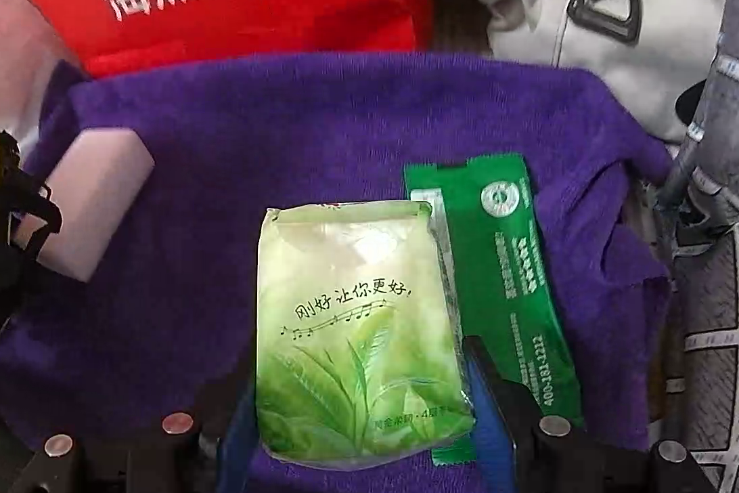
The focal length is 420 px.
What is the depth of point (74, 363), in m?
0.164
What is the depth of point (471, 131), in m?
0.183
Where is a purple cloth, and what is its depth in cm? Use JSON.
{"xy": [114, 353], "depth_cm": 16.6}
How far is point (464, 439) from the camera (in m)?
0.129
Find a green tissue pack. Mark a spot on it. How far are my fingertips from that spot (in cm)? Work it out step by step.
Where the fingertips would meet: pixel (368, 352), depth ≈ 12.9 cm
Green tissue pack: pixel (358, 371), depth ≈ 9.8 cm
Forward = object depth - fingertip depth = 9.8 - 12.9 = -3.1 cm
Right of the fingertips ≈ -0.3 cm
Down from the fingertips ≈ -0.4 cm
Total distance = √(forward² + right² + down²) = √((-3.1)² + (-0.3)² + (-0.4)²) = 3.1 cm
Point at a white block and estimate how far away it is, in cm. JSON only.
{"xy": [106, 166], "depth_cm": 18.1}
